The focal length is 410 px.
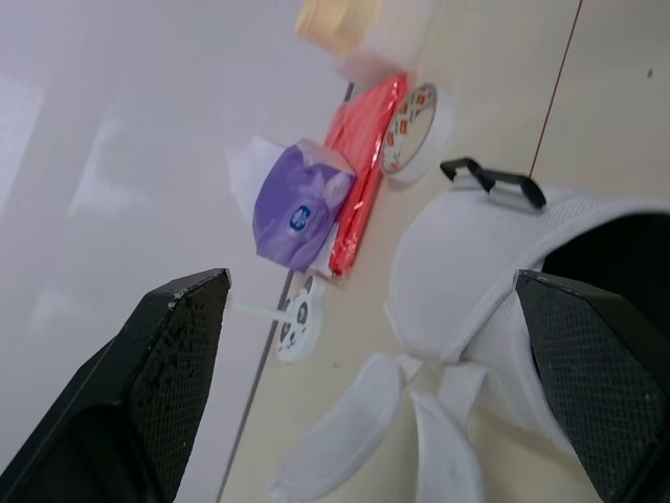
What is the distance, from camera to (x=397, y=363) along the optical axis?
186mm

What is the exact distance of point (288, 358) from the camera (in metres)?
0.435

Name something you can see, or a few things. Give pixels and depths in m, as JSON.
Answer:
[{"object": "loose straps", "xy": [366, 418], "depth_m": 0.165}]

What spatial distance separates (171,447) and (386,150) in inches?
13.26

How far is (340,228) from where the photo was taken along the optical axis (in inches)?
15.30

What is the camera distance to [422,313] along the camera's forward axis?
169 mm

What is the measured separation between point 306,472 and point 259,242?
276 mm

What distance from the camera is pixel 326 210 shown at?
39.4cm

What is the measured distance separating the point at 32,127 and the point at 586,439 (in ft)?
2.304

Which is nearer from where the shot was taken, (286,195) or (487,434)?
(487,434)

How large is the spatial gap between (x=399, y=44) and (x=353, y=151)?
110mm

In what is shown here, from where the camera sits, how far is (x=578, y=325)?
0.248 ft

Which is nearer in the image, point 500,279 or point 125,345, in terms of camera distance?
point 125,345

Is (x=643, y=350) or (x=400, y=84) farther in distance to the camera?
(x=400, y=84)

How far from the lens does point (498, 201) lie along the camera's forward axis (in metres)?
0.161

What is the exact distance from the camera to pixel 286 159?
15.87 inches

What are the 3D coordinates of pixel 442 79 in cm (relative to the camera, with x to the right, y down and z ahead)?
(8.9, -14.5, 33.9)

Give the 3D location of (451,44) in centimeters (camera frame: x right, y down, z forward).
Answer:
(9.8, -17.7, 34.3)
